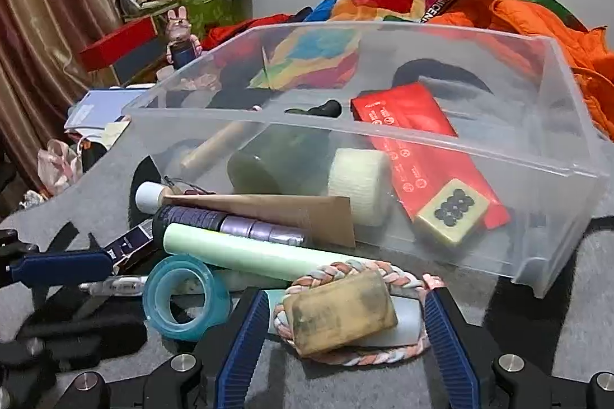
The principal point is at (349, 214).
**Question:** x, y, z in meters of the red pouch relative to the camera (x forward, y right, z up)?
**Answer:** (0.129, 0.030, 0.015)

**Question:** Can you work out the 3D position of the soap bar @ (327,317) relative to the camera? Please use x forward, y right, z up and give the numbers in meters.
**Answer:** (0.123, -0.006, -0.039)

